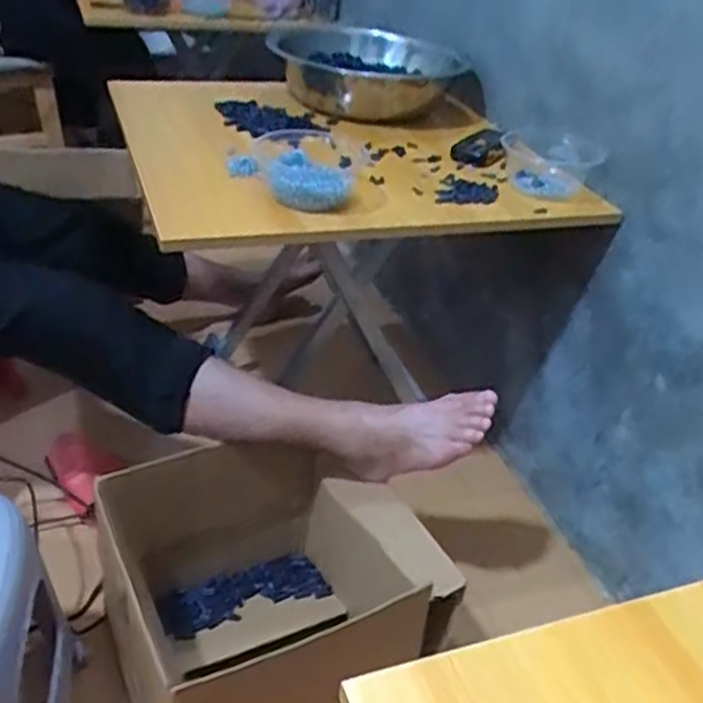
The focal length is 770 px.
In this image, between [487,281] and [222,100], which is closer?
[222,100]

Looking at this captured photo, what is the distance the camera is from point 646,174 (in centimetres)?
98.3

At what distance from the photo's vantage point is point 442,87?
124.9 centimetres

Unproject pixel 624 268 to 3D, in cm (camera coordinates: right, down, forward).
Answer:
(37.1, -11.3, 104.6)

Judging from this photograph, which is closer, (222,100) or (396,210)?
(396,210)

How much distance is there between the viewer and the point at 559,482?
1.26m

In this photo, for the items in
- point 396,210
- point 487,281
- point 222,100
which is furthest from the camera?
point 487,281

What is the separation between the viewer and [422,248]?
1.56 m

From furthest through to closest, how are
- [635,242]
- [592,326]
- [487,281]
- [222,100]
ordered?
[487,281] → [222,100] → [592,326] → [635,242]

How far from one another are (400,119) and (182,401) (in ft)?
2.03

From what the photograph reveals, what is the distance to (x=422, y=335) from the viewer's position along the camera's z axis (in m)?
1.72

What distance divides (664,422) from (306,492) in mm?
473

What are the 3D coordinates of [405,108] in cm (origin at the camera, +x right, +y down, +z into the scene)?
(8.8, -39.5, 124.9)

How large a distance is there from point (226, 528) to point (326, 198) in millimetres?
442

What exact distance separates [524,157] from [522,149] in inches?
0.57

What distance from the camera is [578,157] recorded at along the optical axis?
104.7 centimetres

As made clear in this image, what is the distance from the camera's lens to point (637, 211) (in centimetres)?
101.1

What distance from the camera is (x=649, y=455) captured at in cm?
104.0

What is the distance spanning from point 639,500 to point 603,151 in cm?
48.0

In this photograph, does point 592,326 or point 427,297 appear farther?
point 427,297

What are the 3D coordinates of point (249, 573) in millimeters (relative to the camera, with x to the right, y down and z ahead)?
(-138, 300, 1051)

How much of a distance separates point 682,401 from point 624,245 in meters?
0.23

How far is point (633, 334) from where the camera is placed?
40.95 inches
